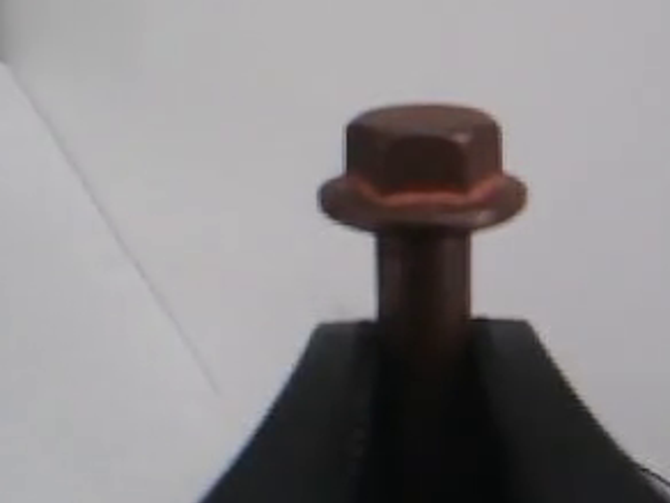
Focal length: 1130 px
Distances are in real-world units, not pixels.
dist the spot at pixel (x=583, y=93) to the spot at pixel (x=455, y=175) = 65 cm
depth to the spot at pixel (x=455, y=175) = 10 cm
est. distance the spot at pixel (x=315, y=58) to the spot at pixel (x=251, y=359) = 21 cm
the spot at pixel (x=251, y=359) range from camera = 79 cm
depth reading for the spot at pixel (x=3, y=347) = 62 cm
